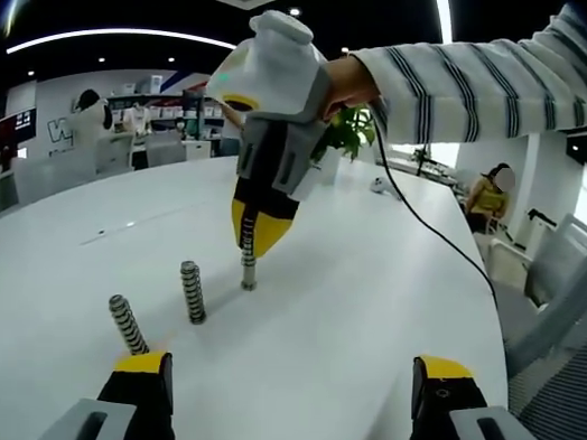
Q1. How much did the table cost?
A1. The photo can't tell us what the table cost.

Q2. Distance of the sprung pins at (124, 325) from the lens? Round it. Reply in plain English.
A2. Maybe 12 centimeters.

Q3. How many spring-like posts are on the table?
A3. Three

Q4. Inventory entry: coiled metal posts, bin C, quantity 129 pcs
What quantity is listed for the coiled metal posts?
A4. The listed quantity is 129 pcs.

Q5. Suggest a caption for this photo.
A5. A hand-held gripper reaches down to a small coiled post on a white table in an office.

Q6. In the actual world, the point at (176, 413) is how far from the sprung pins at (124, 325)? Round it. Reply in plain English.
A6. They're about 7 centimeters apart.

